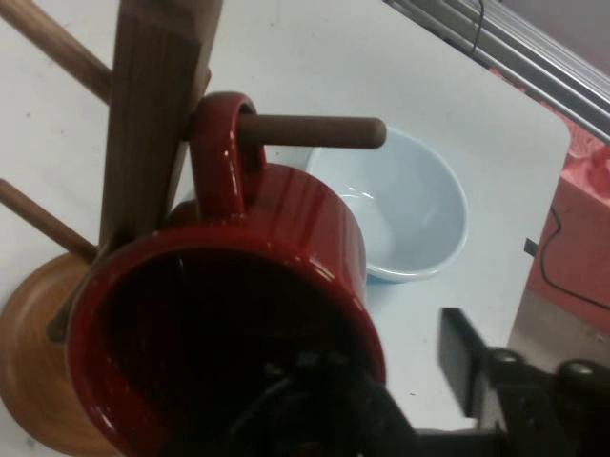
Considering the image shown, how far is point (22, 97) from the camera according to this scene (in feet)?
1.61

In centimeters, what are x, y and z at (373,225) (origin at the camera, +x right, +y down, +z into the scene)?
(6.3, -0.2, 53.3)

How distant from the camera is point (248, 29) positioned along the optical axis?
614mm

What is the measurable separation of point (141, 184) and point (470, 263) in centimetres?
42.7

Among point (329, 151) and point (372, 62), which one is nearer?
point (329, 151)

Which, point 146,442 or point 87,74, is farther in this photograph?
point 146,442

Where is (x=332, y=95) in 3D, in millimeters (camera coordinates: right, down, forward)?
(28, -139, 607)

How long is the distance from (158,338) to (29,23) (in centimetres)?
11.4

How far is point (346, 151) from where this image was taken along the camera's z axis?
51.7 centimetres

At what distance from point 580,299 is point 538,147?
0.74 m

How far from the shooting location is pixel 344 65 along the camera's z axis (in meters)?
0.63

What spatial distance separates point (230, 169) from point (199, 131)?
15 mm

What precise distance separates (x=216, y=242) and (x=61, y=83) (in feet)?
1.37

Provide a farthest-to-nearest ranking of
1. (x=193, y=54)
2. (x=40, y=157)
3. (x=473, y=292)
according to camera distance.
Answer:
(x=473, y=292)
(x=40, y=157)
(x=193, y=54)

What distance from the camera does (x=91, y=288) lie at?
17.0 centimetres

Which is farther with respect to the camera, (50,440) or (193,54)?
(50,440)

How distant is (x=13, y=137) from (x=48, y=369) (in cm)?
20.1

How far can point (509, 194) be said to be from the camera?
618 mm

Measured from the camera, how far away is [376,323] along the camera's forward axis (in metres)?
0.49

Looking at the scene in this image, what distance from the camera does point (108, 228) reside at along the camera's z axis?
8.43 inches

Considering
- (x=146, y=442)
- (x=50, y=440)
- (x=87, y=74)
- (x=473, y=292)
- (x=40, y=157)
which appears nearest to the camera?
(x=87, y=74)

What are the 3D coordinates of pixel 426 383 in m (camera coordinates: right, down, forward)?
(0.100, 0.129, 0.480)

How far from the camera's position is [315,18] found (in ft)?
2.15
